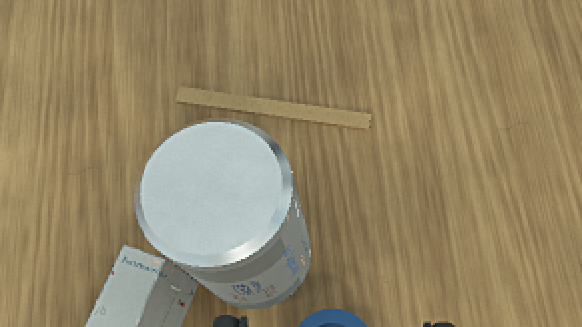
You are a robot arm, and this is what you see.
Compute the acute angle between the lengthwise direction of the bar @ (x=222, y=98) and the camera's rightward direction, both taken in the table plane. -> 12°.
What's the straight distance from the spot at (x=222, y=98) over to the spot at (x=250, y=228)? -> 7.0in.
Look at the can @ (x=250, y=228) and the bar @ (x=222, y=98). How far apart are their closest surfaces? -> 2.4in.
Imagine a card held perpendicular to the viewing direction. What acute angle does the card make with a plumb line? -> 67°.
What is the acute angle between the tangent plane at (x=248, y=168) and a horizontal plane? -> 0°.
